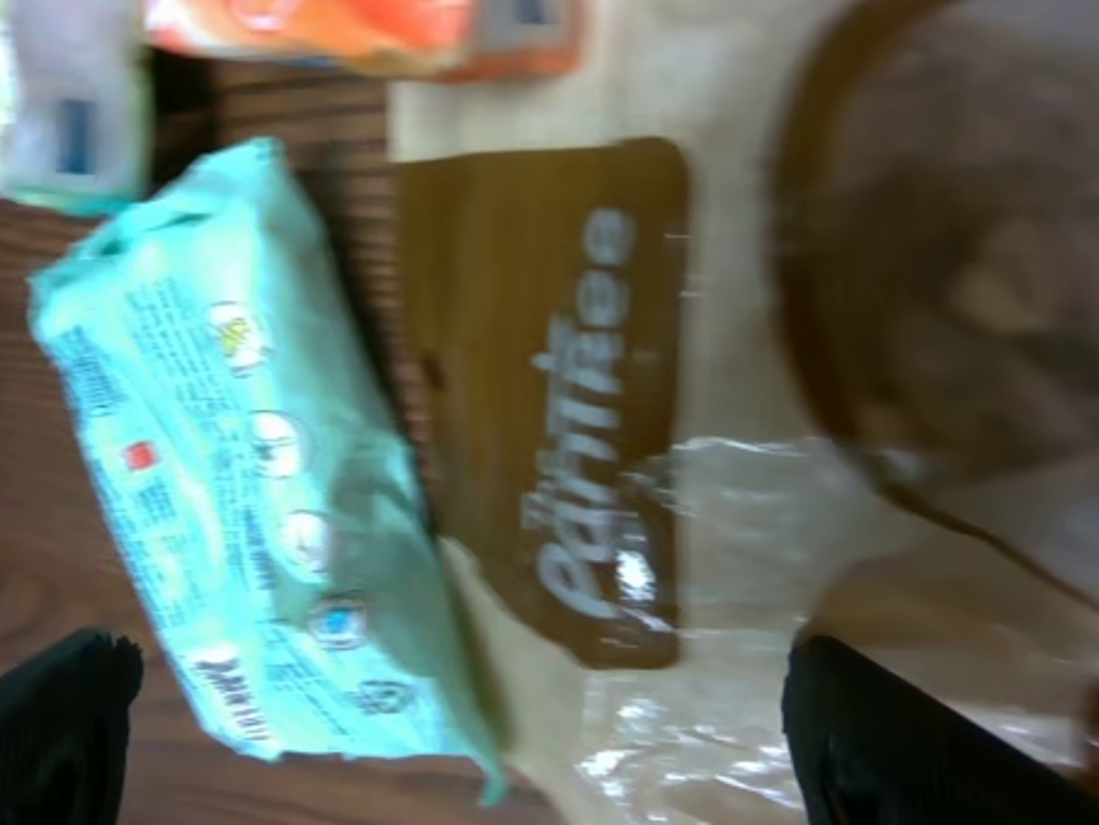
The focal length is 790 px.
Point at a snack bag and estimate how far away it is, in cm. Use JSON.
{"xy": [248, 457], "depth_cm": 14.3}
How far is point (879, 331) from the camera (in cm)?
8.2
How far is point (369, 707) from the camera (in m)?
0.15
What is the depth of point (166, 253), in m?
0.14
